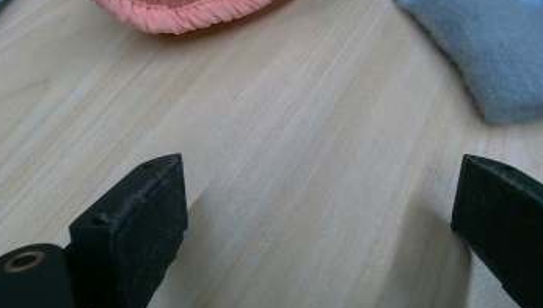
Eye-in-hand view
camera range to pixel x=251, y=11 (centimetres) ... 13.4
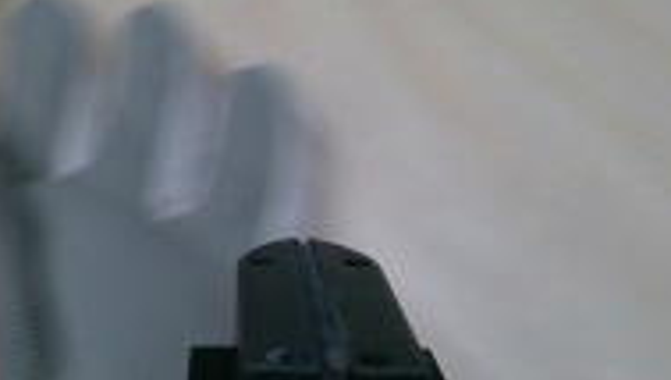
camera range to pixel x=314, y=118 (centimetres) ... 21.1
